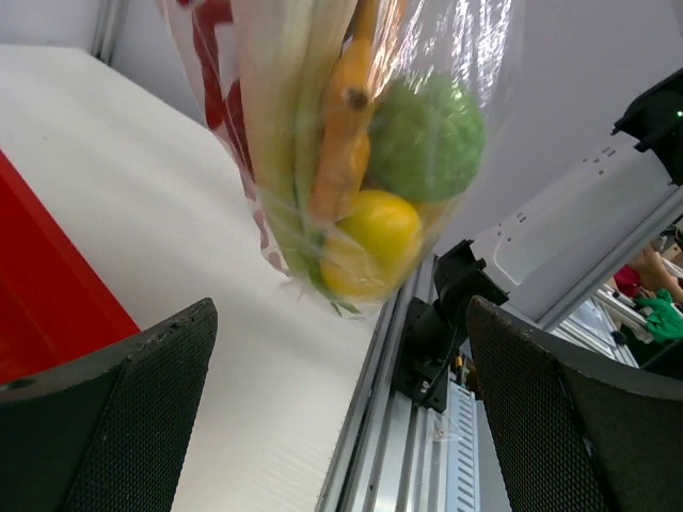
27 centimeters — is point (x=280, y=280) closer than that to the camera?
No
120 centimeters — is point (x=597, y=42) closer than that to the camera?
Yes
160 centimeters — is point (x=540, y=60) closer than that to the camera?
Yes
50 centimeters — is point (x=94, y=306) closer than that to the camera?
Yes
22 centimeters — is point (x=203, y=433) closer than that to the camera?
No
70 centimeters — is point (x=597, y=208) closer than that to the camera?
Yes
